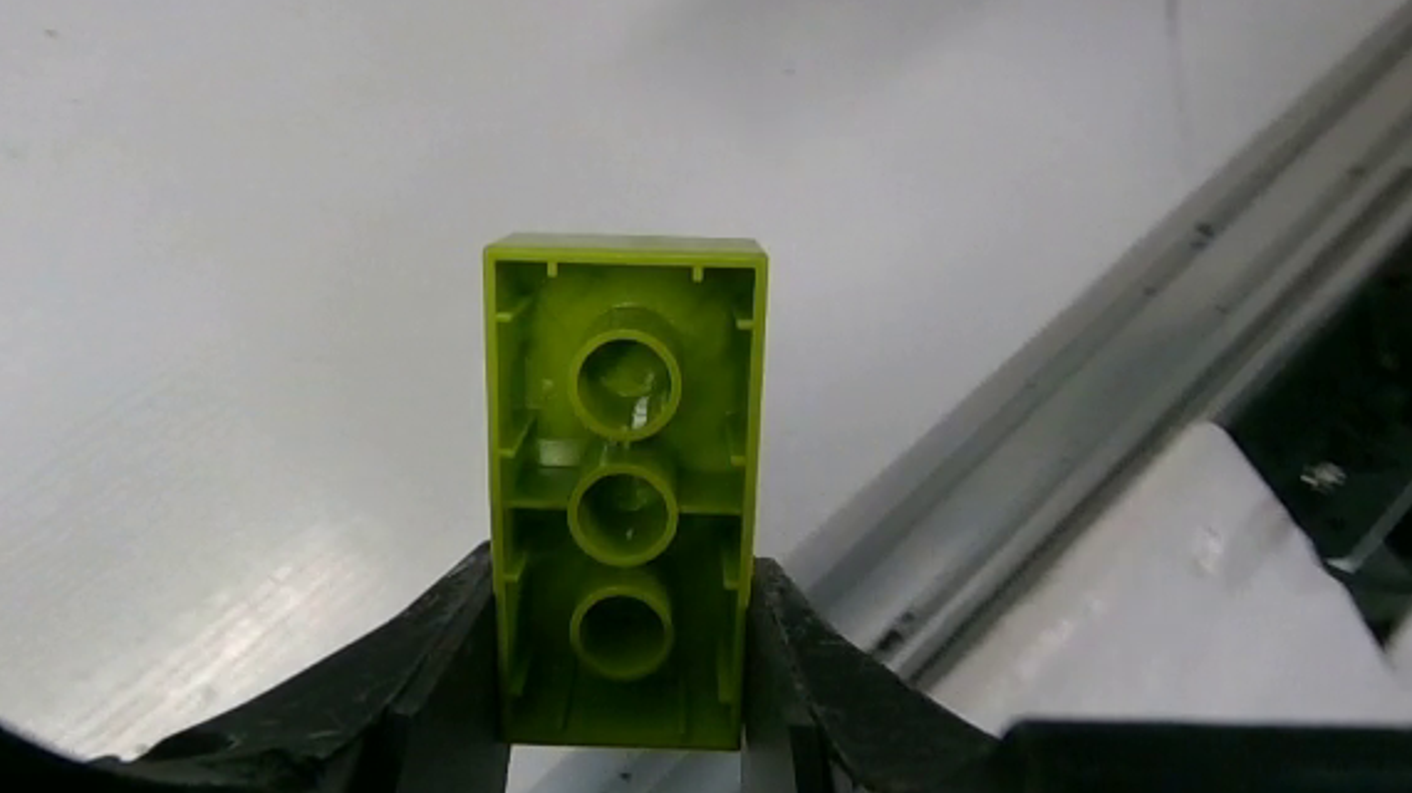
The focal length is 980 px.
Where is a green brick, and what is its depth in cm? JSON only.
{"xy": [625, 343], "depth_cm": 11.8}
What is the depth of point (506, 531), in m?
0.121
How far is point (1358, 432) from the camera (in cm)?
38.7
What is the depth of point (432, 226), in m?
0.322
